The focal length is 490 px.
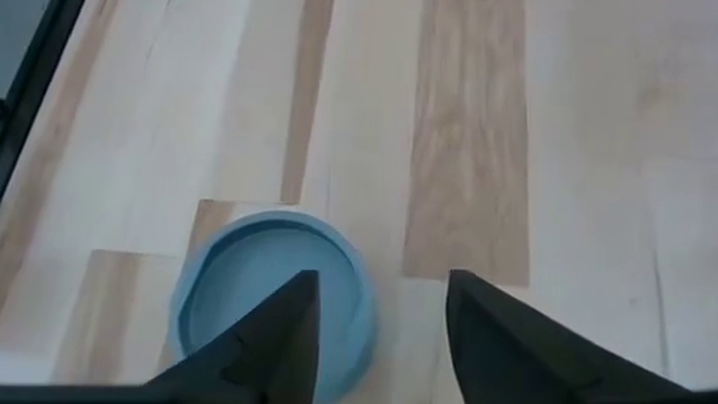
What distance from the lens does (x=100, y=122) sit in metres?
0.221

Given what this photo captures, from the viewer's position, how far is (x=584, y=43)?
20.5 centimetres

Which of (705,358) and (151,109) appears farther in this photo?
(151,109)

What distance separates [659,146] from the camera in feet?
0.601

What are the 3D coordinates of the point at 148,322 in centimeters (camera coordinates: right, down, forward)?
(-8.0, 4.6, 18.1)

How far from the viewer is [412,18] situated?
0.221 metres

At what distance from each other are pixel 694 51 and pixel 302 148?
161mm

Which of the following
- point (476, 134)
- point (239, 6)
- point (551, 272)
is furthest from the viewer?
point (239, 6)

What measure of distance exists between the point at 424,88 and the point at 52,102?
17.7 cm

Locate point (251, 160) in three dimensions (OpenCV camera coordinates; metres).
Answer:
(-0.045, -0.017, 0.203)

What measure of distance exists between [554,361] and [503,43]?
172 mm

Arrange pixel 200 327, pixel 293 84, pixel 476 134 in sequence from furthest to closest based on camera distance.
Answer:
pixel 293 84 > pixel 476 134 > pixel 200 327

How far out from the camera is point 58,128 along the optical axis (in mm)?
223

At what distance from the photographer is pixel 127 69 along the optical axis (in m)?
0.232

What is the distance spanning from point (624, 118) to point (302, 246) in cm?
13.3

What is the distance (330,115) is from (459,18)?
0.237 ft

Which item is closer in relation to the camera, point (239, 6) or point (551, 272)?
point (551, 272)

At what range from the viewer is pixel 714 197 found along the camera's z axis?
0.174 meters

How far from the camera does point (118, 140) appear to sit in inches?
8.50

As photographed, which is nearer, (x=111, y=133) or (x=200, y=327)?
(x=200, y=327)

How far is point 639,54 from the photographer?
0.200 meters

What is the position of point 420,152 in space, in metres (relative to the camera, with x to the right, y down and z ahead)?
(0.024, -0.019, 0.194)

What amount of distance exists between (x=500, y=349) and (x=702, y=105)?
16.4 centimetres
